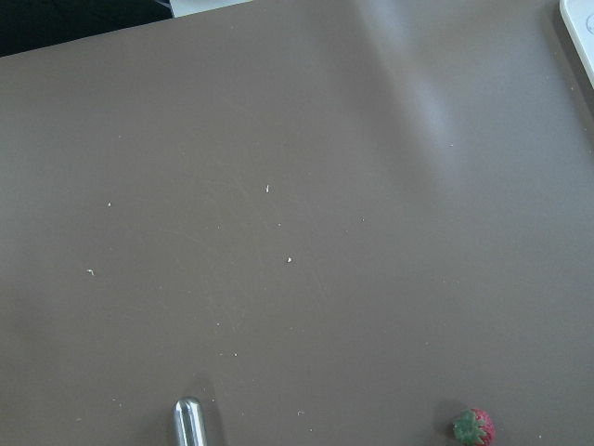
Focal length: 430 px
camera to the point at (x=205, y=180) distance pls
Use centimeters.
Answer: 41.2 cm, roughly.
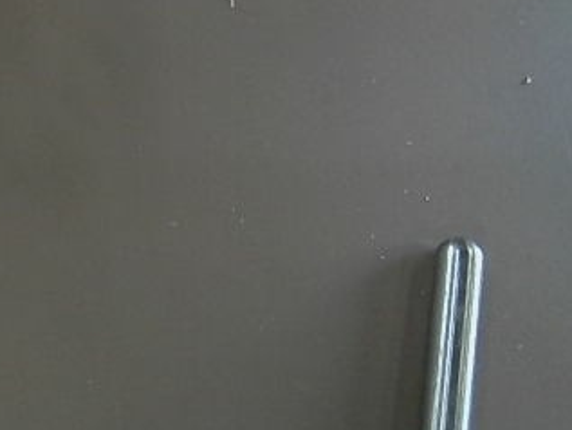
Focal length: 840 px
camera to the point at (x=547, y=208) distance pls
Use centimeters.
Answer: 48.3 cm, roughly.
